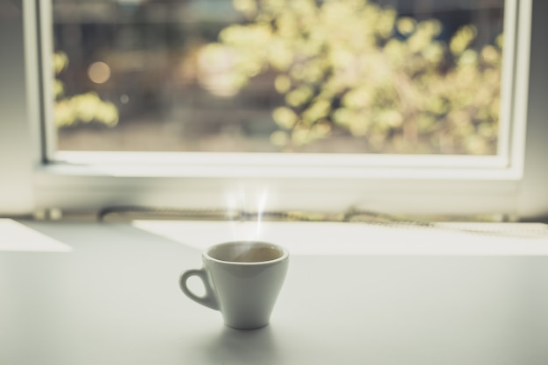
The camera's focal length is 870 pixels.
Is the white coffee cup seen at column 241, row 281 more than 35 inches from where the picture was taken?
No.
What's the camera's distance to the spot at column 407, row 305?
The distance from the camera to the spot at column 407, row 305 is 28.3 inches.
Give the depth of the cup rim seen at column 244, row 263 relative to the camera.
From the lens, the cup rim seen at column 244, row 263 is about 24.9 inches away.
Distance of the cup handle seen at column 195, row 298 from the lens?
The scene depth at the cup handle seen at column 195, row 298 is 26.1 inches.
